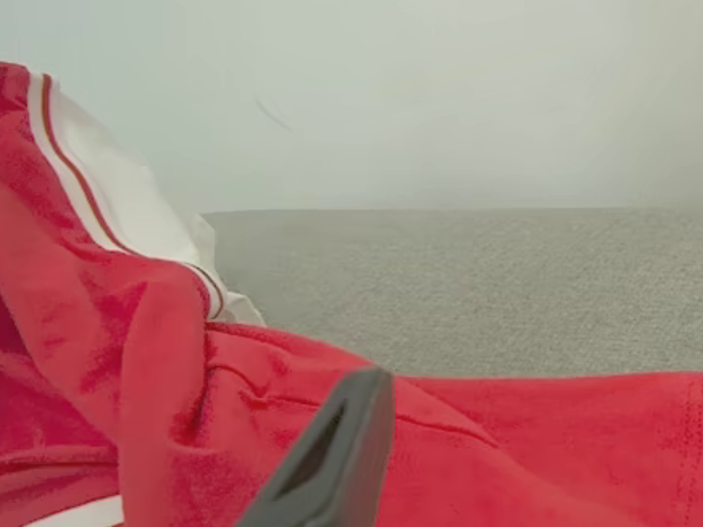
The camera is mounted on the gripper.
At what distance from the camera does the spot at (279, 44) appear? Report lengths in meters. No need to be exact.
0.69 meters
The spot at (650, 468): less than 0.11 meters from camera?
No
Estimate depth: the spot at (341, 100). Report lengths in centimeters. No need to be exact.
68 centimeters
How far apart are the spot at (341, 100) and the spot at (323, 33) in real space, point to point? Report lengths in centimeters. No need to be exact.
6 centimeters
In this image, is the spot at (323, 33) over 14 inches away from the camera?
Yes
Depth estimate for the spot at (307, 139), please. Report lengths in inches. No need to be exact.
29 inches
